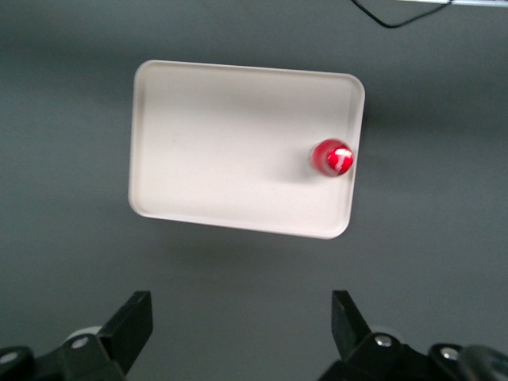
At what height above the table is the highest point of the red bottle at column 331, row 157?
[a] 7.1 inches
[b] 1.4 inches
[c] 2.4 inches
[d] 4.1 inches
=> d
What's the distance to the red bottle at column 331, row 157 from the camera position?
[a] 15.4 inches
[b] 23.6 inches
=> a
